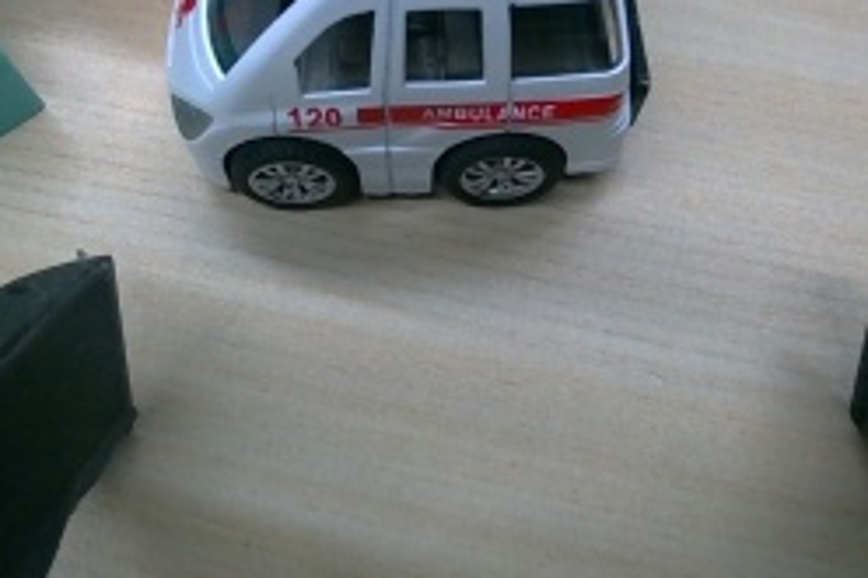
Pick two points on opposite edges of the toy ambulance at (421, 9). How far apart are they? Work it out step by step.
True size ≈ 5.8 cm
Endpoints: (172, 14), (630, 6)
Apparent size = √((630 - 172)² + (14 - 6)²) = 458 px
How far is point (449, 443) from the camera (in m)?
0.095
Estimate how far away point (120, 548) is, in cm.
9.0
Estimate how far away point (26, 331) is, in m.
0.066
